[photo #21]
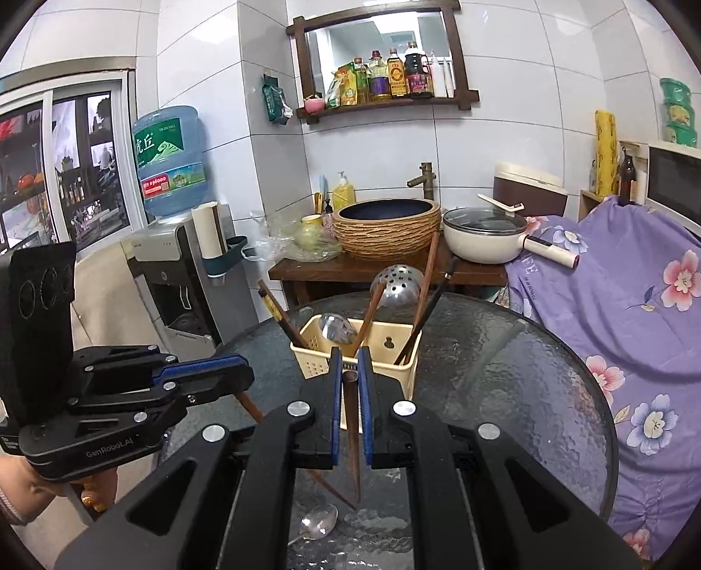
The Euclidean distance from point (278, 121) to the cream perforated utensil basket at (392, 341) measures 94.8 centimetres.
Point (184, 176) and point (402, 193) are 88.9 centimetres apart.
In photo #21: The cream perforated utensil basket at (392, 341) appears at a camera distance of 34.0 centimetres.
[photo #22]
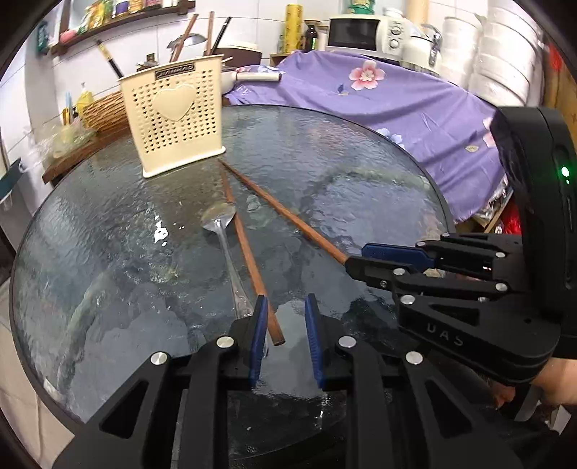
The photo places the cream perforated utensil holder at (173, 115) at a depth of 22.9 centimetres.
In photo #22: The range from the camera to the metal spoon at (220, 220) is 18.9 centimetres.
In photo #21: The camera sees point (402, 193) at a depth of 115.7 centimetres.
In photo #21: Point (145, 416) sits 8.4 centimetres from the camera.
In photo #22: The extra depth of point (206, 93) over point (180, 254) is 5.6 centimetres.
